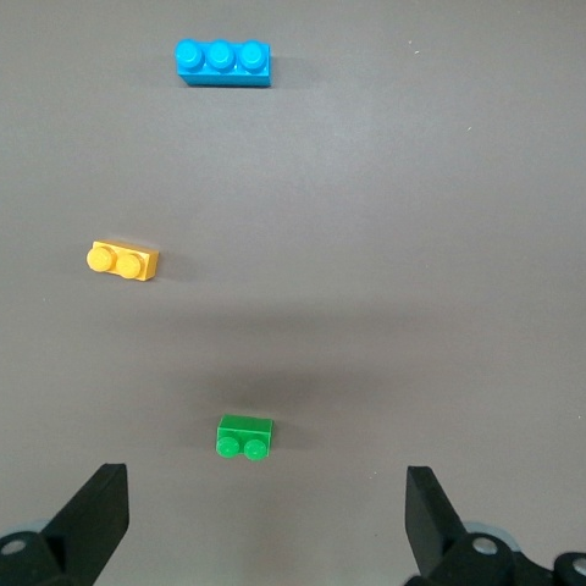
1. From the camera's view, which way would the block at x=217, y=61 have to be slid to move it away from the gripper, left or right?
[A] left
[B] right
[A] left
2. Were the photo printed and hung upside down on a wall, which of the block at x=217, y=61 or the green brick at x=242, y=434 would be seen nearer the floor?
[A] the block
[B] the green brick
[A] the block
